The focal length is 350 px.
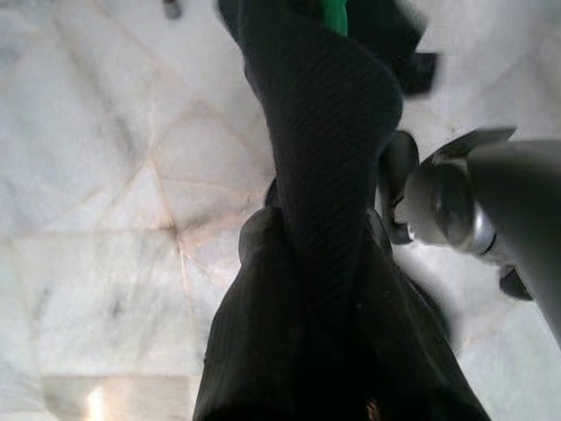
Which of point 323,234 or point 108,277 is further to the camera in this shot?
point 108,277

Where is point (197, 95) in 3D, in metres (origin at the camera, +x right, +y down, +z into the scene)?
(-0.142, -0.197, 0.587)

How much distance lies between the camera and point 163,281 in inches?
25.90

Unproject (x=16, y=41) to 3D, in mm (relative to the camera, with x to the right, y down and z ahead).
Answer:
(-469, -301, 613)

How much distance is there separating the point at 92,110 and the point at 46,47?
13.2 centimetres

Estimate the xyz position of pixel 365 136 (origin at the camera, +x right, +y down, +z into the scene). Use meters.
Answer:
(0.015, -0.014, 0.063)

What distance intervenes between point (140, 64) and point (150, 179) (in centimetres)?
19.6

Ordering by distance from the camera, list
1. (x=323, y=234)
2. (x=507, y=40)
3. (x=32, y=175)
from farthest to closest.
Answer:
(x=32, y=175)
(x=507, y=40)
(x=323, y=234)

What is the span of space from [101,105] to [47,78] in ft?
0.36

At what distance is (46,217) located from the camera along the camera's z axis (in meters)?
0.67

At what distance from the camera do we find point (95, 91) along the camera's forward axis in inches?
24.05

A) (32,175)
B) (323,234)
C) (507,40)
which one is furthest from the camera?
(32,175)

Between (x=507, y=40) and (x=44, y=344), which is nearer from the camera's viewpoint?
(x=507, y=40)

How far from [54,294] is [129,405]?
27.6 centimetres

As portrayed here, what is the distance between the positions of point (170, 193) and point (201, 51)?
0.807 ft

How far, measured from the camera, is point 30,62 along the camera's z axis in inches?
24.29

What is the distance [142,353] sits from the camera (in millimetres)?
693

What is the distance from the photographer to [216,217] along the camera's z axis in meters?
0.62

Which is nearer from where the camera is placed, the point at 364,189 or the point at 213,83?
the point at 364,189

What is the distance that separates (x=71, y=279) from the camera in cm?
68.6

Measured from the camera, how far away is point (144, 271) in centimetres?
66.0

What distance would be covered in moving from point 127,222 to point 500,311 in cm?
68.1

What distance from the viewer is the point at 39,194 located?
2.170 feet
